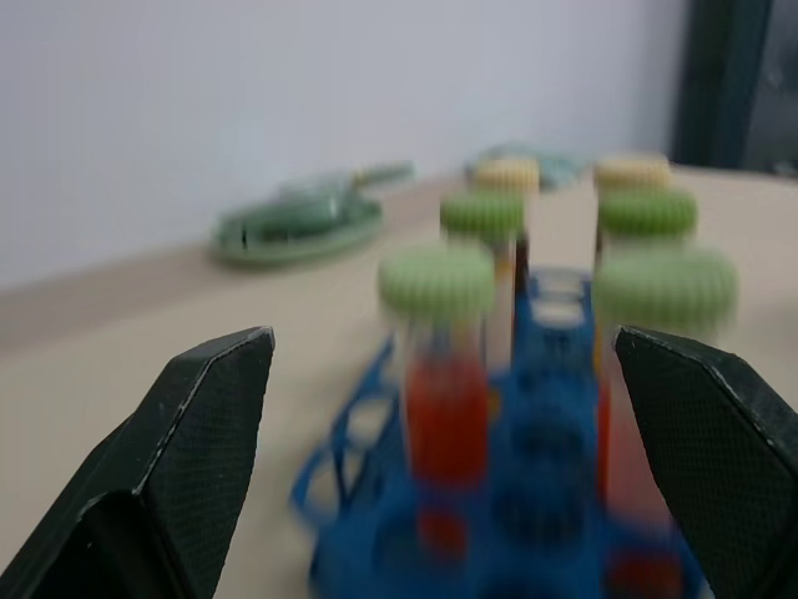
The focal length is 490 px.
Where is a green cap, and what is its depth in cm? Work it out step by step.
Pixel: (439, 281)
Edges: (378, 282), (493, 282)
Size in the image = 493 - 378 = 115 px
Actual size: about 3.1 cm
Distance = focal length * actual size / size in the image = 490 * 3.1 / 115 = 13.2 cm
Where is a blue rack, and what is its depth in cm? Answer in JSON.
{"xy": [521, 512], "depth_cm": 14.9}
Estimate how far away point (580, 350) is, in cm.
22.4
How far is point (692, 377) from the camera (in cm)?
7.5
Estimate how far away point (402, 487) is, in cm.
16.0
